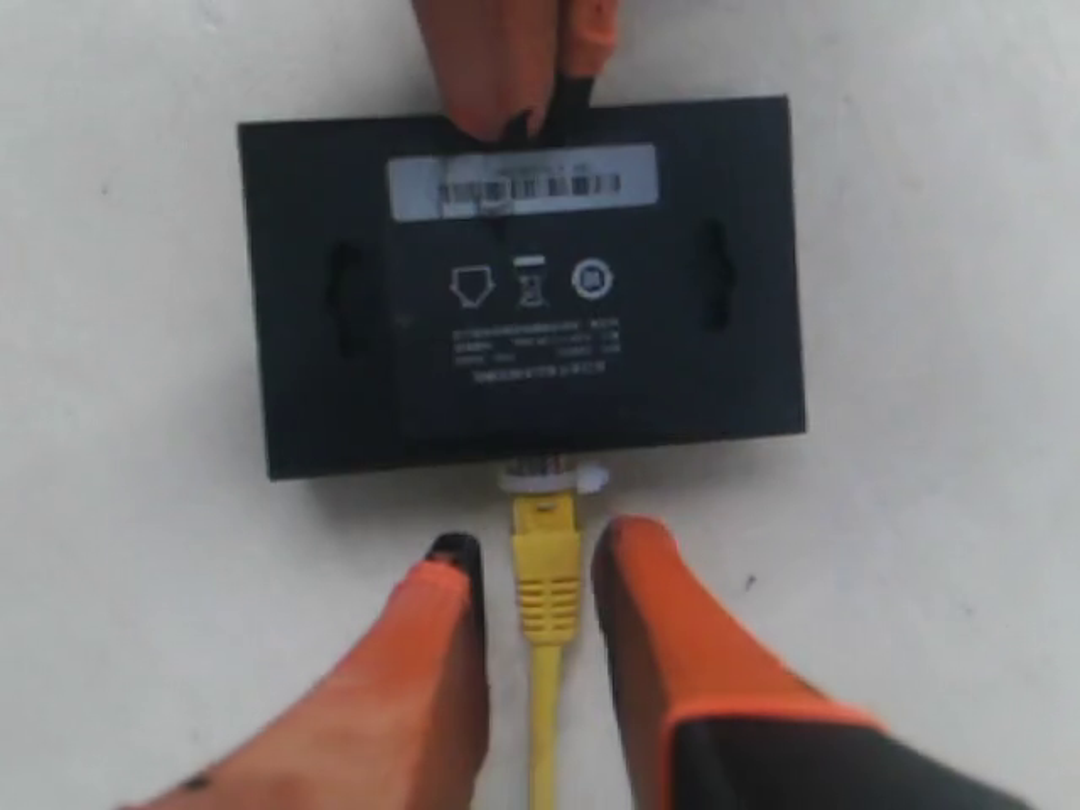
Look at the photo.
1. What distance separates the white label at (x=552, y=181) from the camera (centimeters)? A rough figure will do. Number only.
13
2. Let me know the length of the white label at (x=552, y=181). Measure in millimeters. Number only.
42
